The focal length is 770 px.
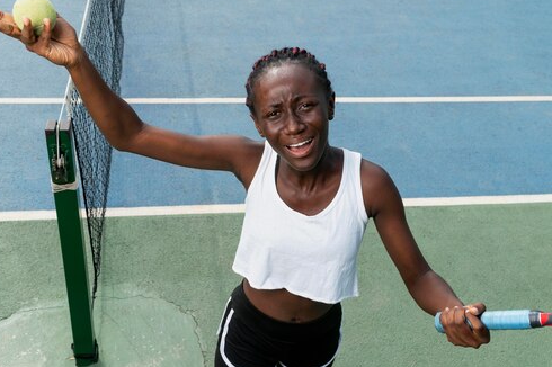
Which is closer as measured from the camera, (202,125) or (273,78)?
(273,78)

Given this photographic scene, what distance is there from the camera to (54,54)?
9.56 ft

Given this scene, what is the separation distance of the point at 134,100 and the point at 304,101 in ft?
17.8

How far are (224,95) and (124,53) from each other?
4.99ft

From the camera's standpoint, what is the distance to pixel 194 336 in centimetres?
514

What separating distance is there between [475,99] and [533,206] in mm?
2255

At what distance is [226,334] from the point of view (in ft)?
11.4

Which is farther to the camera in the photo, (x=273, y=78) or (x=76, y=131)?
(x=76, y=131)

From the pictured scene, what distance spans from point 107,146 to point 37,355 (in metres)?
2.13

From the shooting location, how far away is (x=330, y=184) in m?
3.16

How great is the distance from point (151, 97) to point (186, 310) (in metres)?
3.46

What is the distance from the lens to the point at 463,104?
861 cm

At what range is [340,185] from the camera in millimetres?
3139

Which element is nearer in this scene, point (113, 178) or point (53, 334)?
point (53, 334)

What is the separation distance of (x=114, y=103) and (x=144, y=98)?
513 cm

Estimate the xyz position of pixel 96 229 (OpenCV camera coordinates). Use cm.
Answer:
(-131, 33, 564)

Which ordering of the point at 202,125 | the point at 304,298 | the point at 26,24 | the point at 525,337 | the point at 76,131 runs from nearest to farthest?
the point at 26,24 → the point at 304,298 → the point at 76,131 → the point at 525,337 → the point at 202,125

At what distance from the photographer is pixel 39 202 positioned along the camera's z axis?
633cm

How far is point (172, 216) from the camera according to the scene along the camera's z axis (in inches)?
249

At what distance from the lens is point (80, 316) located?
4.59 m

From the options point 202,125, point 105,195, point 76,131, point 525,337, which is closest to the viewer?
point 76,131

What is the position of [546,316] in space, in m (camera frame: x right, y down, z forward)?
(0.93, 0.46, 2.62)

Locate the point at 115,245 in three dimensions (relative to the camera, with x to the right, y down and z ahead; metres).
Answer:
(-1.23, 0.48, 5.91)
